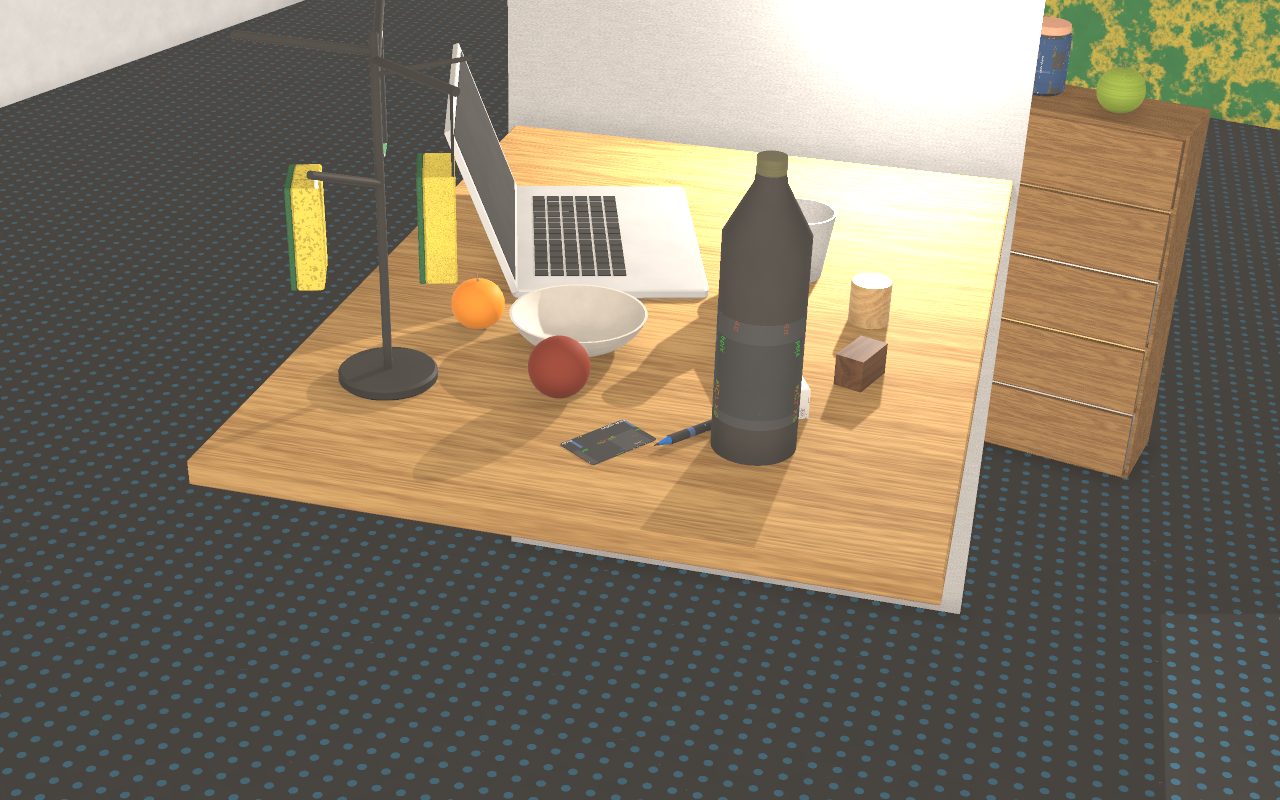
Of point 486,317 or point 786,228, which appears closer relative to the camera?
point 786,228

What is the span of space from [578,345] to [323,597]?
1.147 m

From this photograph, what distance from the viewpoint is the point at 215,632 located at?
8.928 ft

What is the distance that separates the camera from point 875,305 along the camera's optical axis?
6.589ft

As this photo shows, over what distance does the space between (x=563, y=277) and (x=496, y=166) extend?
0.726 ft

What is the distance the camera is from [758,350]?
1.674 metres

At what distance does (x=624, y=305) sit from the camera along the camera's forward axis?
1997 mm

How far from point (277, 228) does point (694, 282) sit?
2.298 metres

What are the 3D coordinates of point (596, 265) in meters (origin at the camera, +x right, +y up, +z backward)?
(-0.054, 0.166, -2.136)

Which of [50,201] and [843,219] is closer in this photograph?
[843,219]

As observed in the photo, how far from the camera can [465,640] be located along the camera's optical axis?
2.721 metres

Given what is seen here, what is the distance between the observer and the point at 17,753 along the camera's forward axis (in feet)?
8.048

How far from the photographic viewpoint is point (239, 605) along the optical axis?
9.146 feet

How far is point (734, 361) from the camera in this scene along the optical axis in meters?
1.690

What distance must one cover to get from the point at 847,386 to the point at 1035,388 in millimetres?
1435

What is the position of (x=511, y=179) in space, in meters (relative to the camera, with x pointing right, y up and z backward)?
(-0.173, 0.297, -2.333)

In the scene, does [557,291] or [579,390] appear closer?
[579,390]
